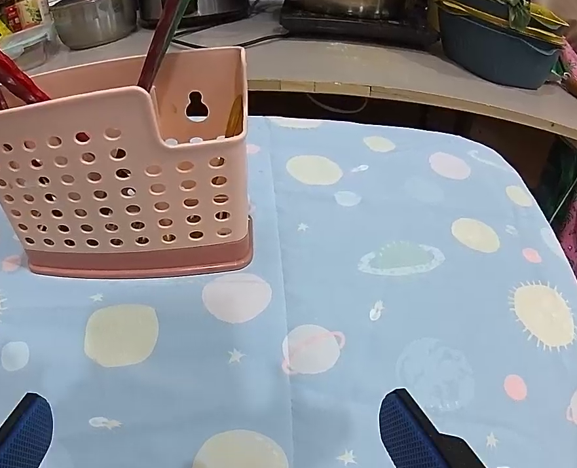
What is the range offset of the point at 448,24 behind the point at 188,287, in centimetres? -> 30.3 cm
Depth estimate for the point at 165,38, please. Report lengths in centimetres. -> 19.8 cm
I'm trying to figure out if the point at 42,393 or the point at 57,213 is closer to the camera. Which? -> The point at 42,393
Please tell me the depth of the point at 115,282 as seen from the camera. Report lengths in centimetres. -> 27.7 cm
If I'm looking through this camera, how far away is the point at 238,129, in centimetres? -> 25.6 cm
